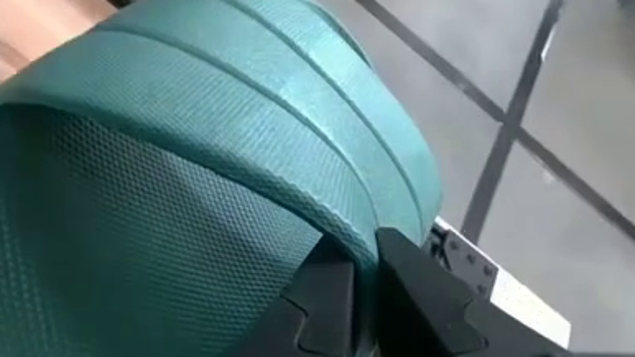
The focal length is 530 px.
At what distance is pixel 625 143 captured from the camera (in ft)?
8.129

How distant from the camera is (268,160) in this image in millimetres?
92

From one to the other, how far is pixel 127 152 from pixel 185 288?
0.038 metres

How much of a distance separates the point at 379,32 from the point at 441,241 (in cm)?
162.1

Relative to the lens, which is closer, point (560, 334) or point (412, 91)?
point (560, 334)

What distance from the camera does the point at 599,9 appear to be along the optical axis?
9.469 ft

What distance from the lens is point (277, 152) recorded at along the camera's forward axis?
0.312ft

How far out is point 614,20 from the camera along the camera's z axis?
9.562ft

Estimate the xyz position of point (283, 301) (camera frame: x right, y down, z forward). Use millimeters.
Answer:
(-5, 17, 74)

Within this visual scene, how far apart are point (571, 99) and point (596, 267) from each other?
80.1 centimetres

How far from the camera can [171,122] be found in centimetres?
8.9

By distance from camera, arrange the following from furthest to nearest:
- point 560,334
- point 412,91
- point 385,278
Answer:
point 412,91
point 560,334
point 385,278

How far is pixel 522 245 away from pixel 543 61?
993 millimetres

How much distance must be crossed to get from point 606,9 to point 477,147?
1.605m

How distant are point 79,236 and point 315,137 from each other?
0.213ft

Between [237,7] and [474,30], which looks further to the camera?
[474,30]

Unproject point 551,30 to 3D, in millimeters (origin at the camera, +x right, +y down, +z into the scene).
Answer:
(1139, -720, 2567)

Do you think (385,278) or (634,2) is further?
(634,2)

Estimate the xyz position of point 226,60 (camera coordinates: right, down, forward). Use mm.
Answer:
(-18, -23, 104)

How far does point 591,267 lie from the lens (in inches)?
78.97

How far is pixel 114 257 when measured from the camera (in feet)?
0.435

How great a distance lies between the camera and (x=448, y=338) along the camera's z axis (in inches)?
2.54

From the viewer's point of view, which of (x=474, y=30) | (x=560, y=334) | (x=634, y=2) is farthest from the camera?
(x=634, y=2)
